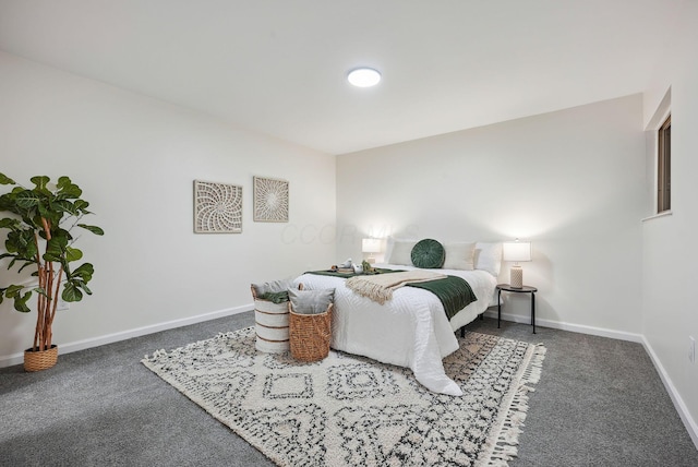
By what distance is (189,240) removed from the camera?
370cm

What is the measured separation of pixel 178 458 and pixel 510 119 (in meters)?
4.41

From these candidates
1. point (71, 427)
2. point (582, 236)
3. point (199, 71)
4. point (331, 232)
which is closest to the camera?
point (71, 427)

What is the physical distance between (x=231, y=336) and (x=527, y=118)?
13.6 feet

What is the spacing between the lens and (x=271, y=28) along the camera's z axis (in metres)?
2.19

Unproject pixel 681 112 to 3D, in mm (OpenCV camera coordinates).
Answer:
(2103, -763, 2008)

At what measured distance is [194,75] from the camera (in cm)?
287

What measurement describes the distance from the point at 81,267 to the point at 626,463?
3766mm

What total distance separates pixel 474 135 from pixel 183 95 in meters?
3.50

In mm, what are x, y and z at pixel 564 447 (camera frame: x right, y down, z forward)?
(1079, 1073, 1588)

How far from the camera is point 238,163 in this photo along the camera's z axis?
164 inches

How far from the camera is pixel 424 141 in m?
4.66

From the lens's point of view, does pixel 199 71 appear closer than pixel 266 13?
No

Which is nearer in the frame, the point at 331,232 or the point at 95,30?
the point at 95,30

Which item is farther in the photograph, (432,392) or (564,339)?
(564,339)

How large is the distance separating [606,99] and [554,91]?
68 centimetres

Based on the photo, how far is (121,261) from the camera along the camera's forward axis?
3146mm

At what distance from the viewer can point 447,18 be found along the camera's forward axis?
2072 millimetres

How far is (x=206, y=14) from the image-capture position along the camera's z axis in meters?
2.05

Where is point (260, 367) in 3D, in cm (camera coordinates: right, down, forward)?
(-69, 104, 247)

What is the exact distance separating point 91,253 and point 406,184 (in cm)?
390

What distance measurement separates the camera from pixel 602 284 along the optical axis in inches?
130

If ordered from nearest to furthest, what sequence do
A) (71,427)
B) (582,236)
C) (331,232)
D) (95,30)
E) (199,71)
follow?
1. (71,427)
2. (95,30)
3. (199,71)
4. (582,236)
5. (331,232)
